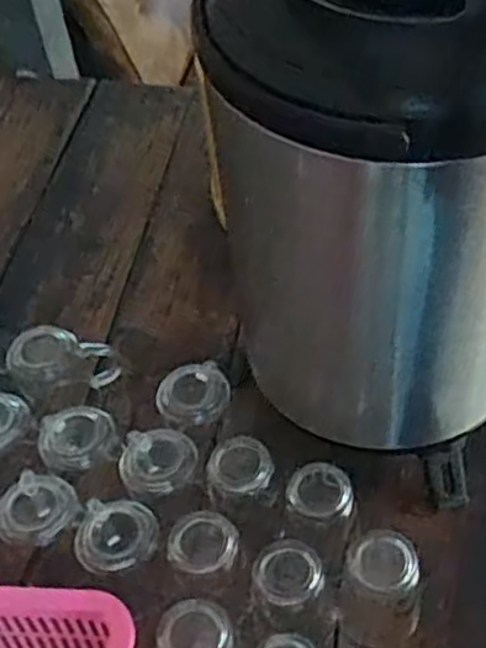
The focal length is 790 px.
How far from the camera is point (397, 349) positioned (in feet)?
1.766

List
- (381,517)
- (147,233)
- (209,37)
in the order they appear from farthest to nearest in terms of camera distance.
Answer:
(147,233) → (381,517) → (209,37)

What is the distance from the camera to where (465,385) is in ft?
1.924

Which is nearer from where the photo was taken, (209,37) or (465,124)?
(465,124)

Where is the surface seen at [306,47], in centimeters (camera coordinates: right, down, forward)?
(3.4, -14.1, 41.5)

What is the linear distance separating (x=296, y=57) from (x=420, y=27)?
6.4 centimetres

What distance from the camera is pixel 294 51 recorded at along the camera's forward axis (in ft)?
1.366

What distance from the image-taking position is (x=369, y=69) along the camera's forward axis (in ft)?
1.329

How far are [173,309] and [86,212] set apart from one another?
0.680 feet

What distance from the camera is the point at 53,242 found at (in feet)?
3.133

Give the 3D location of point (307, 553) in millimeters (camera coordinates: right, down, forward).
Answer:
(48, 171, 574)

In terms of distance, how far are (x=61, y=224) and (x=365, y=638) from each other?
60.0cm

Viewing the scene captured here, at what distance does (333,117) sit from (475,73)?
0.249ft

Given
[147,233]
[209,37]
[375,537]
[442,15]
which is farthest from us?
[147,233]

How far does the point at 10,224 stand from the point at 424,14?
66.1 centimetres

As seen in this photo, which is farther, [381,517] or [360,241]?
[381,517]

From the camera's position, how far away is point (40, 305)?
892 millimetres

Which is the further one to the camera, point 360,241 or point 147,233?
point 147,233

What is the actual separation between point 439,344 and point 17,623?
361 millimetres

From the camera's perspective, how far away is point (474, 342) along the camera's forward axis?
55.4 centimetres

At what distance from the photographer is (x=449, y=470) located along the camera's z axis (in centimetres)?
66.7

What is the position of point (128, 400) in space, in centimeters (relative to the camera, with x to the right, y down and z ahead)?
(-10.9, 7.5, 77.3)

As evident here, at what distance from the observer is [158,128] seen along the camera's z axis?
41.56 inches
